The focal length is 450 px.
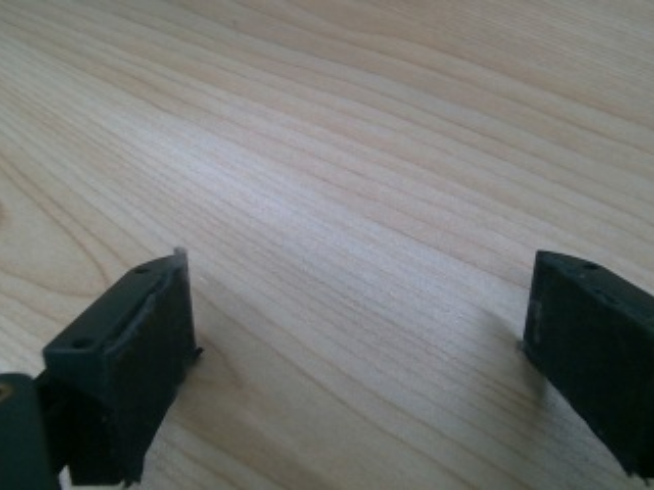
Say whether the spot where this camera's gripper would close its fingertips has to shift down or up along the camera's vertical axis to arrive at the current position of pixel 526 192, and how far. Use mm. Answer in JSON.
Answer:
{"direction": "up", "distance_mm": 22}

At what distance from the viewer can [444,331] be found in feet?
0.378

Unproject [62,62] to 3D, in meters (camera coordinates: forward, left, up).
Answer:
(0.157, 0.095, 0.066)

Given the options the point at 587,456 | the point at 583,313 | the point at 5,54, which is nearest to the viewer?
the point at 583,313

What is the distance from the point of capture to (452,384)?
0.109 m

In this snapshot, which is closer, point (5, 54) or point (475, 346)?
point (475, 346)

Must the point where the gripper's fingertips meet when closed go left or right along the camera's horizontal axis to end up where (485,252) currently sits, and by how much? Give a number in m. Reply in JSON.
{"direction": "right", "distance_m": 0.037}

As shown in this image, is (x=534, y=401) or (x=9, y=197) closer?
(x=534, y=401)

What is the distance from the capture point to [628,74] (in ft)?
0.530

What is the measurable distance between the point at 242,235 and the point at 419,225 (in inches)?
2.02

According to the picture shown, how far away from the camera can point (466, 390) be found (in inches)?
4.28

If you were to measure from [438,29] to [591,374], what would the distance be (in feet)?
0.461

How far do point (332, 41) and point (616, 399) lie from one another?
0.144 meters

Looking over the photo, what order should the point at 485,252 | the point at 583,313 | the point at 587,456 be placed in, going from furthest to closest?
the point at 485,252 → the point at 587,456 → the point at 583,313

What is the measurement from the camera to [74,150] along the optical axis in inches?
5.49

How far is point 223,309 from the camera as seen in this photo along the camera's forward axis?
11.7cm

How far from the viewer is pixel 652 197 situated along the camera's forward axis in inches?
5.37

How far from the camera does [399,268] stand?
0.404 ft

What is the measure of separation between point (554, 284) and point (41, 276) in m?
0.126

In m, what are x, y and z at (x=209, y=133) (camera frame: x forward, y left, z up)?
(0.143, 0.038, 0.036)

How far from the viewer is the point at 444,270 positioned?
0.123 metres

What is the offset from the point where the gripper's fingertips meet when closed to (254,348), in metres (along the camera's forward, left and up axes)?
(0.000, 0.026, -0.020)

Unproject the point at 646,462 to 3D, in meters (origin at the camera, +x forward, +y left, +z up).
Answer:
(0.066, -0.047, -0.032)

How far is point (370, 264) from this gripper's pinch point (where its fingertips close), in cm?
1.2

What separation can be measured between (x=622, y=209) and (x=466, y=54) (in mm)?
76

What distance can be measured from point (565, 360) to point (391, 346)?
0.042 m

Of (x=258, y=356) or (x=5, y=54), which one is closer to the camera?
(x=258, y=356)
